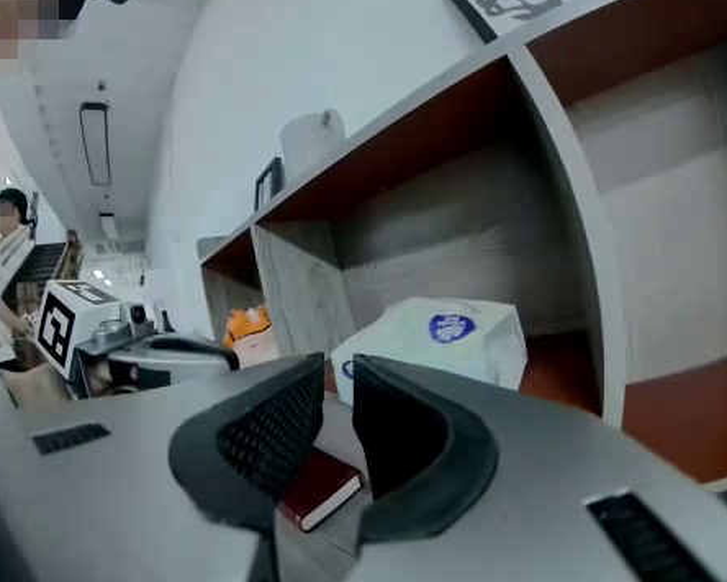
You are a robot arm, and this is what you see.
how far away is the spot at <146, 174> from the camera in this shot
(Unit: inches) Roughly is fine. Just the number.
81

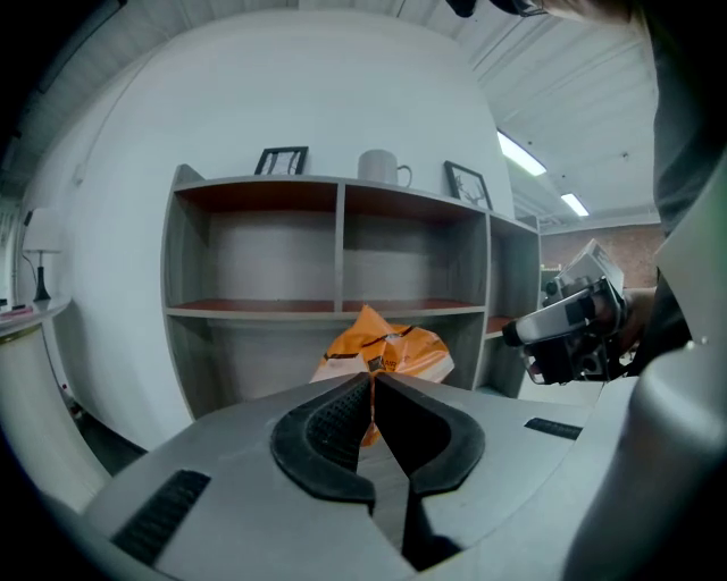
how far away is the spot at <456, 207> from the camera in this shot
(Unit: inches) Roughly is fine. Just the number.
12

